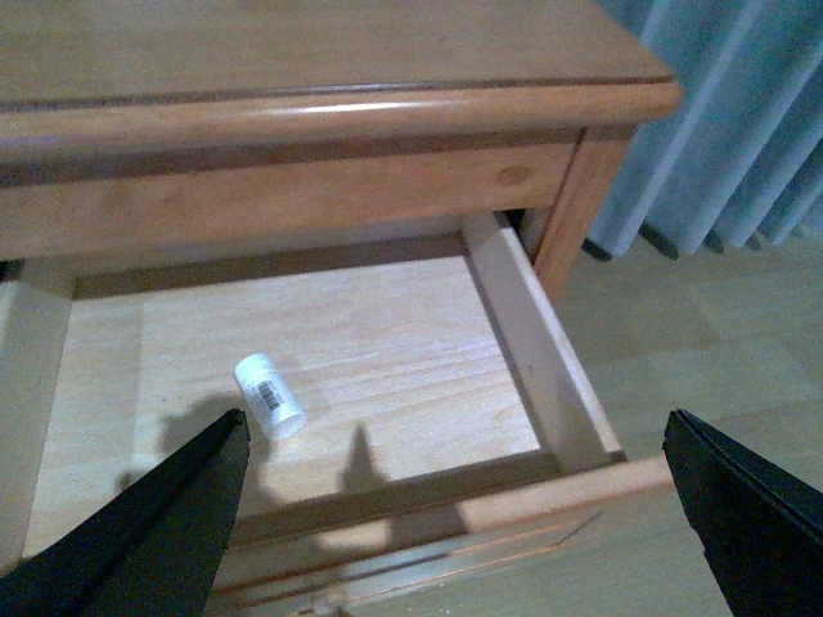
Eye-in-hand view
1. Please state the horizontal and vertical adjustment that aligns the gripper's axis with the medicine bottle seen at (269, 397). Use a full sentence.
Aligning the claw with the medicine bottle seen at (269, 397) in gripper coordinates takes 4.0 in to the left and 5.7 in down.
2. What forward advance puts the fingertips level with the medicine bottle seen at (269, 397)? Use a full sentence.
The forward offset of the medicine bottle seen at (269, 397) from the gripper's fingertips along the gripper's pointing direction is 7.4 in.
